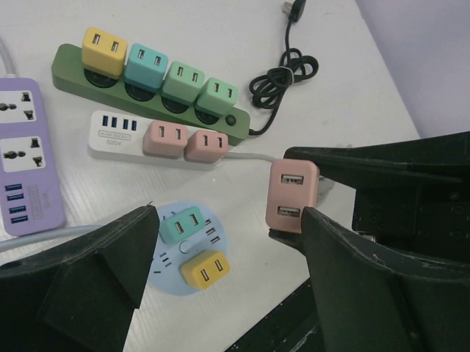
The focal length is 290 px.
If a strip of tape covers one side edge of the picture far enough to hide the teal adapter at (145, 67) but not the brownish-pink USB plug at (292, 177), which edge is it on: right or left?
Left.
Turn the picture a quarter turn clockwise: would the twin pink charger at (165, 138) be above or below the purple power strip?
Below.
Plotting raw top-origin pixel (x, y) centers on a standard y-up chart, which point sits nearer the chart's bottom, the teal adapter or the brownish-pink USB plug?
The teal adapter.
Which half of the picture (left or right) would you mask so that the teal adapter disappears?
Left.
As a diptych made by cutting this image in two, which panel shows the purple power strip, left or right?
Left.
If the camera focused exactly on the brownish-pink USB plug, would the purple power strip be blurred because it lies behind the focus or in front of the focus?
Behind the focus.
